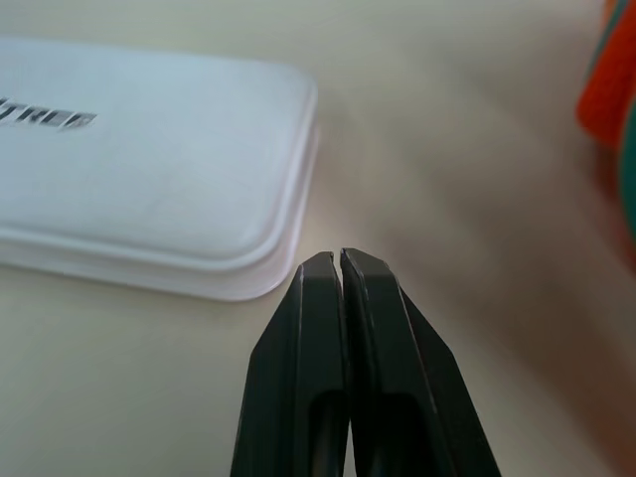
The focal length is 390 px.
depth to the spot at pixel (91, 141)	13.2 cm.
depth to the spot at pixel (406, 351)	6.0 cm.
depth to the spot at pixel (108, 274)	12.7 cm.
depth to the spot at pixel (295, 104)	14.5 cm.
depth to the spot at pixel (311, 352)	6.0 cm.
